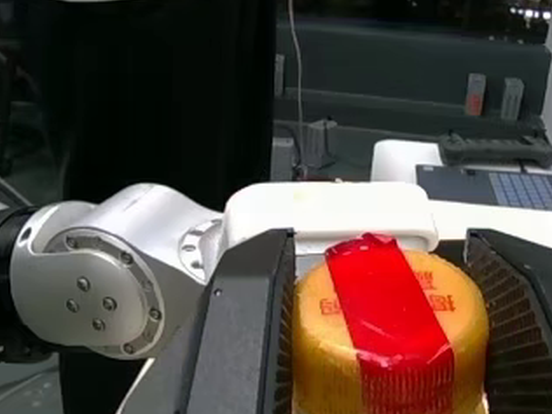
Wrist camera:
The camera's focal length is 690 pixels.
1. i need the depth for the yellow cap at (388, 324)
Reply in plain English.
Close to 83 mm.
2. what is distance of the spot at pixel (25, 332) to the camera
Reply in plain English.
Depth: 288 mm.
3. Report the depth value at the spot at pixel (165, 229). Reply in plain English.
268 mm or so.
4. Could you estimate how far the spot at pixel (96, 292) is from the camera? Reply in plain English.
Somewhere near 261 mm.
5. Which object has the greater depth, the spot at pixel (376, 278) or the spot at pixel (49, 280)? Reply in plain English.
The spot at pixel (49, 280) is deeper.
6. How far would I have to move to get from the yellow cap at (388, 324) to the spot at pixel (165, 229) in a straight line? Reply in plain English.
About 193 mm, straight-line.
